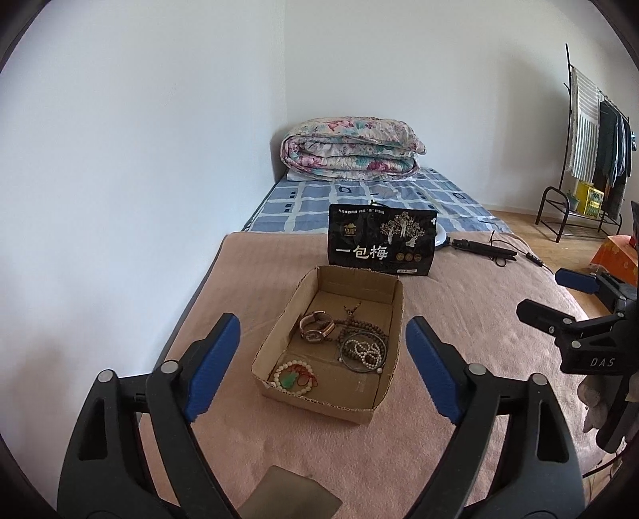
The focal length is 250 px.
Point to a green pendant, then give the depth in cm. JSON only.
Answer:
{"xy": [294, 377], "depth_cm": 32.0}

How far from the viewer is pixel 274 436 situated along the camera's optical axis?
25.0 cm

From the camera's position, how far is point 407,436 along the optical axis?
0.24 metres

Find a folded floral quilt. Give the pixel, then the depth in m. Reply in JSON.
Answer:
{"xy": [352, 148], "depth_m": 1.149}

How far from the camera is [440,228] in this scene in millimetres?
674

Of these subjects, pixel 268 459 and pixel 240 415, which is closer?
pixel 268 459

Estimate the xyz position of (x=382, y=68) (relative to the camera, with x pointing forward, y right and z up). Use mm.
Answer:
(1260, 407, 1218)

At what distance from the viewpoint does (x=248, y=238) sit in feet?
2.15

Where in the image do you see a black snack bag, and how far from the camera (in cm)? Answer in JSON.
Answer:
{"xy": [382, 246], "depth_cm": 51.8}

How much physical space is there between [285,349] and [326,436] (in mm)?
157

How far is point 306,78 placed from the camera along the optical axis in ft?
4.35

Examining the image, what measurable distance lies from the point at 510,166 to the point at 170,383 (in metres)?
2.31

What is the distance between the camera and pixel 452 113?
4.513 feet

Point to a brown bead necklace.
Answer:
(362, 323)

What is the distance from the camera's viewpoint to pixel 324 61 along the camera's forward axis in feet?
4.12

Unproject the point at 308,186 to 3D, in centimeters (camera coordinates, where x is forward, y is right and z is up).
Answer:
(115.1, -5.9, 31.5)

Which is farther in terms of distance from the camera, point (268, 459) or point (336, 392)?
point (336, 392)

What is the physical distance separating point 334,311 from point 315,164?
2.981 ft

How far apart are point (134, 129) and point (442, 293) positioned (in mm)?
652

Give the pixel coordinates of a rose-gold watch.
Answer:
(316, 325)

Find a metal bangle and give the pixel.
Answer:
[366, 353]

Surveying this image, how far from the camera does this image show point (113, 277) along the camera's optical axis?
258 millimetres
